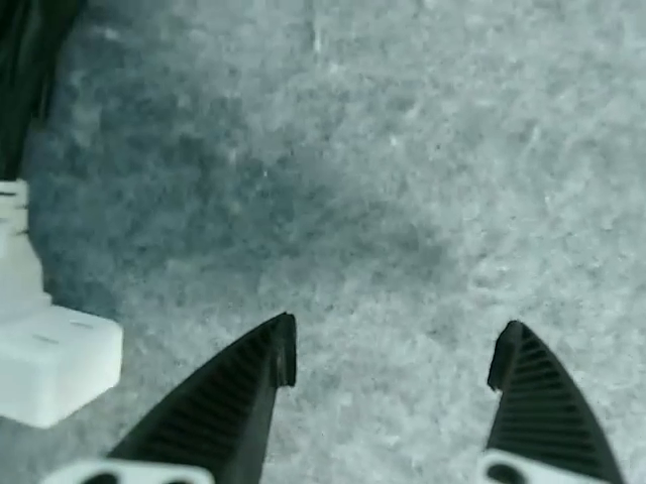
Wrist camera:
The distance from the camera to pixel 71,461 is 15.0 cm.
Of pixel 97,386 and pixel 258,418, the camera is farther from pixel 97,386.
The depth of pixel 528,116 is 13.8 cm.
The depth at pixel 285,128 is 13.6 cm.
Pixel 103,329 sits 13.0 cm from the camera.
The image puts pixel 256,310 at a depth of 14.4 cm.
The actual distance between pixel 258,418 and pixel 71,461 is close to 9.6 cm.
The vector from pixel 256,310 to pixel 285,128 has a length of 5.7 cm.
